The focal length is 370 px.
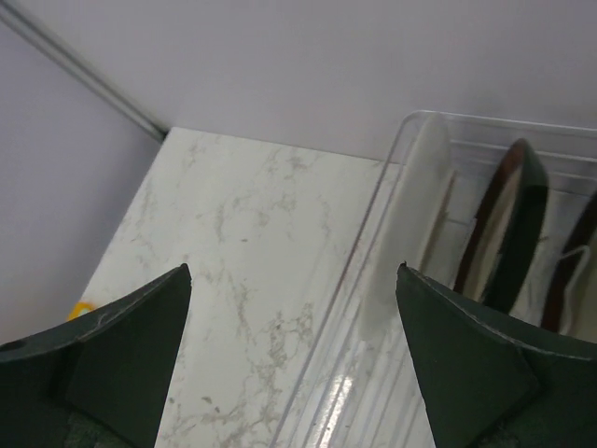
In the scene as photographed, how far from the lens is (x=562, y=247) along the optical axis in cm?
38.8

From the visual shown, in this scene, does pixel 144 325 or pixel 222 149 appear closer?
pixel 144 325

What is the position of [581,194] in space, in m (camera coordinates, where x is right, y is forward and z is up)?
(0.313, 0.396, 0.033)

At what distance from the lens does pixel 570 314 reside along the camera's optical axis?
31.5cm

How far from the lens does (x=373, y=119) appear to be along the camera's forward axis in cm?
43.4

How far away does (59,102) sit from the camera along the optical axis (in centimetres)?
60.9

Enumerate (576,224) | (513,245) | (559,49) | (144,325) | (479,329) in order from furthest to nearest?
(576,224) > (559,49) > (513,245) > (144,325) > (479,329)

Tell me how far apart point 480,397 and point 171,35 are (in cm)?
48.1

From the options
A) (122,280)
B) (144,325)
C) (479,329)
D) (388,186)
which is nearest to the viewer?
(479,329)

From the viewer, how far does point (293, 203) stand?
1.815 feet

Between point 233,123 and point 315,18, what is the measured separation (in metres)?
0.313

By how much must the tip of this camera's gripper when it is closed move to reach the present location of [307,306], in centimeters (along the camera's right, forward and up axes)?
(1.6, 33.5, -8.8)

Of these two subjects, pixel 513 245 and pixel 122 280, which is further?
pixel 122 280

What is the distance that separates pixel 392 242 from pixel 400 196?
0.033m

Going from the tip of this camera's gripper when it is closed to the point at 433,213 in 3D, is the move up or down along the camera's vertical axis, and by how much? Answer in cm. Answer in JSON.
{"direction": "up", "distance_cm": 3.0}

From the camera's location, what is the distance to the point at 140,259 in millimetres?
642

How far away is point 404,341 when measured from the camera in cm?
42.0

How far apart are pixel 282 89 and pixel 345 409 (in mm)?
388

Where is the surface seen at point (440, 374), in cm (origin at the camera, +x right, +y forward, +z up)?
(4.2, 10.5, -4.3)

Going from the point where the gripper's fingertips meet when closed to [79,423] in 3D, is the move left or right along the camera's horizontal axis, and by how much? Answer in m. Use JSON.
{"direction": "left", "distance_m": 0.043}

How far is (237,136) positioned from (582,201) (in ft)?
1.673

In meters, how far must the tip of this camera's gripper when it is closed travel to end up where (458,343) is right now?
0.072

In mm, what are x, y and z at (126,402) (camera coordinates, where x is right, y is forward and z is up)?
(-44, 94, -46)

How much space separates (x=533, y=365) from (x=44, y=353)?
0.089m

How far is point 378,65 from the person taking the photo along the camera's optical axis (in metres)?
0.343

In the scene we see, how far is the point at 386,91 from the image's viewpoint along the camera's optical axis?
374 mm

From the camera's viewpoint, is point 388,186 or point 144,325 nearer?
point 144,325
